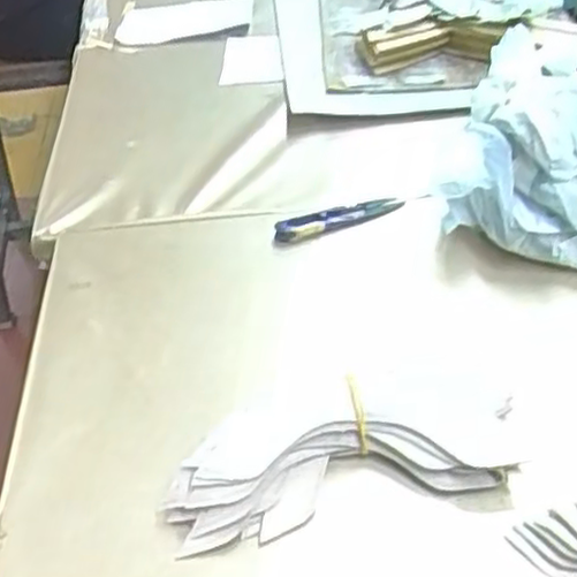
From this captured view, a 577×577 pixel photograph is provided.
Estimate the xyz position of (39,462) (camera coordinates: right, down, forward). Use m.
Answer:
(-0.136, 0.095, 0.455)

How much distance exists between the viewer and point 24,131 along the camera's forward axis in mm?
2133

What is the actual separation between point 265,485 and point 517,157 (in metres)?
0.271

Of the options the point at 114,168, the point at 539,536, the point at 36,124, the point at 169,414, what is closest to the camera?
the point at 539,536

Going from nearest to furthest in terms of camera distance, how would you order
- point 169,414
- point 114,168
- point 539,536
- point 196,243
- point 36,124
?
point 539,536, point 169,414, point 196,243, point 114,168, point 36,124

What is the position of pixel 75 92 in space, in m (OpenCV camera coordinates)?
(-0.197, -0.181, 0.770)

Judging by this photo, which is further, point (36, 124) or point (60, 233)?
point (36, 124)

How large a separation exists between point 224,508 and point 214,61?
543 millimetres

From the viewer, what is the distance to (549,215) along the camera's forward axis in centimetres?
53.9

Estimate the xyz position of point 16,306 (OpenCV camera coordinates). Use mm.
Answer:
(-536, 36, 1645)

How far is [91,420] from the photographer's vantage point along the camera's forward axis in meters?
0.479

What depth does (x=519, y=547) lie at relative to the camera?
0.397 m

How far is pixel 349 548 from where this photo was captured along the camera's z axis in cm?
41.3

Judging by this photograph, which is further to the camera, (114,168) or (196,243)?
(114,168)

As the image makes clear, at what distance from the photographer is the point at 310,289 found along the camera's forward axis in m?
0.562

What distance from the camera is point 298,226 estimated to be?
0.592 metres

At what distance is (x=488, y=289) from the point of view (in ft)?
1.815

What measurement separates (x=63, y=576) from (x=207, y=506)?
7.6cm

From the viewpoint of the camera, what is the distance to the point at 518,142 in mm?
529

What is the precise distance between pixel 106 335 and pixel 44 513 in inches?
5.28

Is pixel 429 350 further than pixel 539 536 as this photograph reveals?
Yes

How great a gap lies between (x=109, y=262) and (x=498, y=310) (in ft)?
0.884

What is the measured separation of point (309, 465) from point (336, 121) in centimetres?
37.8
